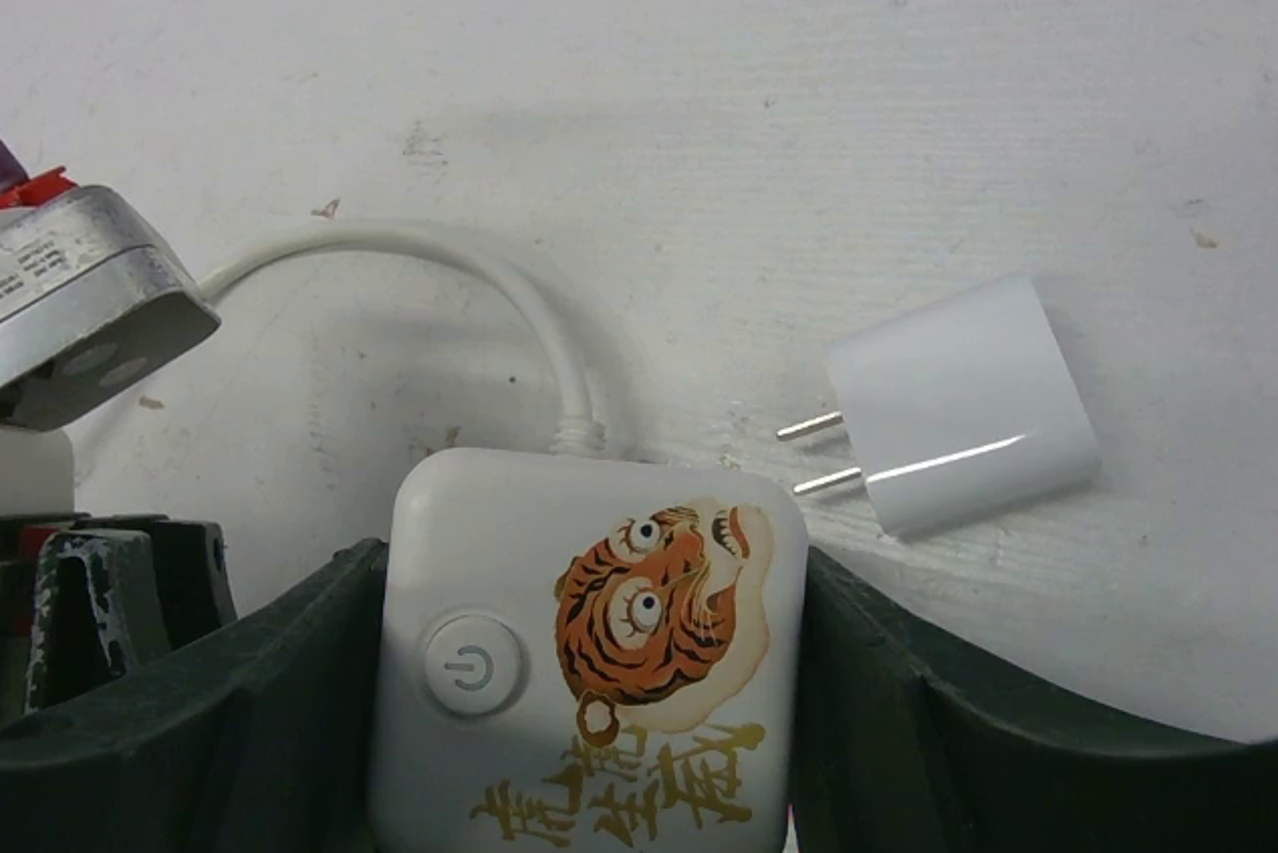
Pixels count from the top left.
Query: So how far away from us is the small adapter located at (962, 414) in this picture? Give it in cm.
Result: 16.8 cm
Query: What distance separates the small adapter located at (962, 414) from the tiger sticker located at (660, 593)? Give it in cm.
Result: 8.9 cm
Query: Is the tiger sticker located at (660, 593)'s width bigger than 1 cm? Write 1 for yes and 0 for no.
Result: 1
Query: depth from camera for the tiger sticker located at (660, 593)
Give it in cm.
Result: 10.9 cm
